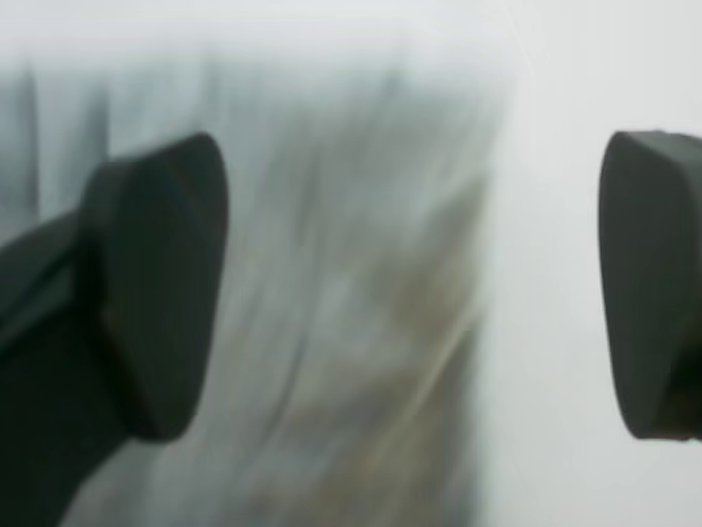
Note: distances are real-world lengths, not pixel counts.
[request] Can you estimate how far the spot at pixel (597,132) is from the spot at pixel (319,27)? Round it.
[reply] Approximately 0.09 metres.
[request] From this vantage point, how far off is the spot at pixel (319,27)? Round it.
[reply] Approximately 0.20 metres.
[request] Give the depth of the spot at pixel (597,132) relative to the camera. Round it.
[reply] Approximately 0.16 metres.
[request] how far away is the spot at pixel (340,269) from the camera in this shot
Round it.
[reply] Approximately 0.21 metres.
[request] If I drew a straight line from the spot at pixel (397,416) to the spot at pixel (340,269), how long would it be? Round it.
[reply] Approximately 0.04 metres.
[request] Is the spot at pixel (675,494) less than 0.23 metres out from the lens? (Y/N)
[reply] Y.
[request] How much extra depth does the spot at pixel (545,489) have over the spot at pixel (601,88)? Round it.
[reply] Approximately 0.03 metres.
